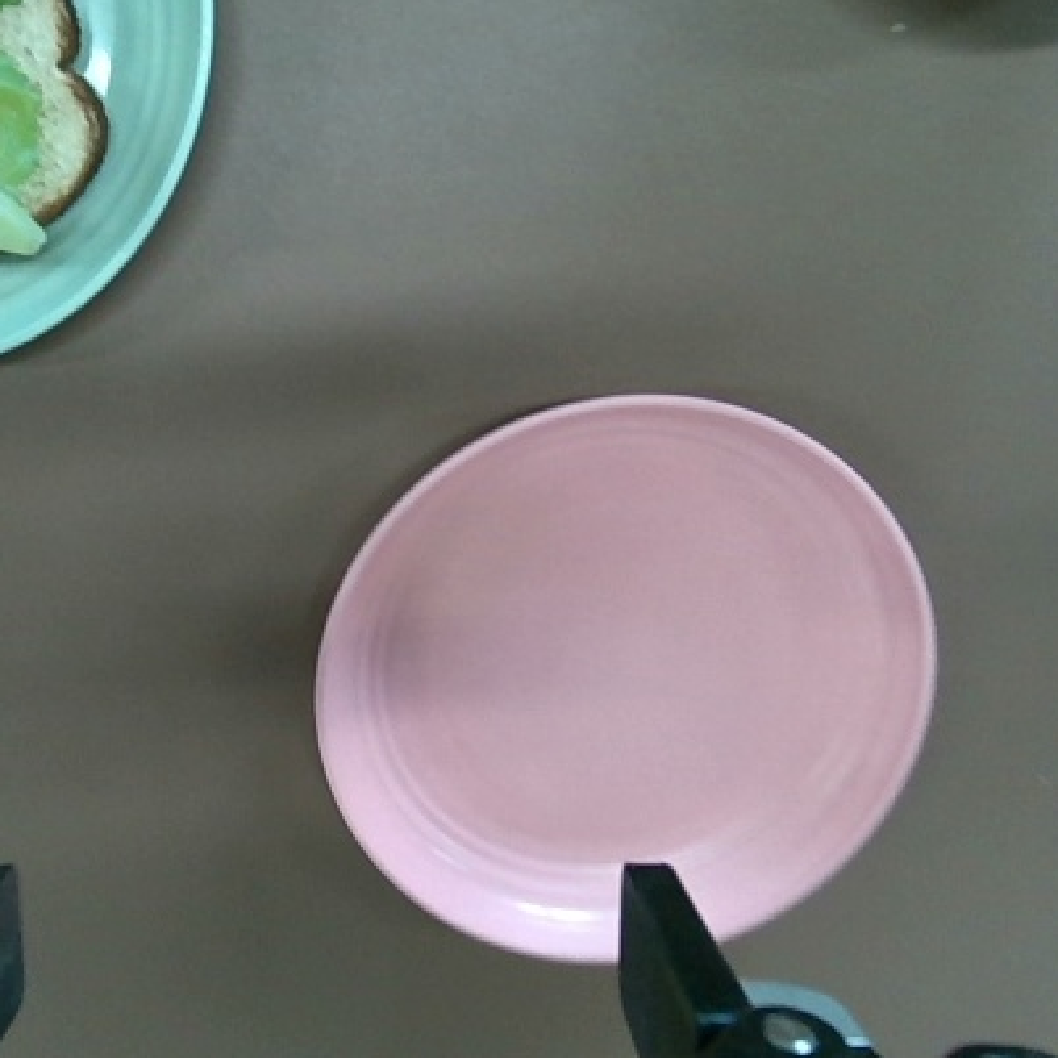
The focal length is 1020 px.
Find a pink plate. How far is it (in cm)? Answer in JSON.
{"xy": [632, 635], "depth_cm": 34.2}
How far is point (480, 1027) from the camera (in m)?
0.39
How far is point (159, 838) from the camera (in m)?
0.36
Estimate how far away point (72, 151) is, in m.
0.28
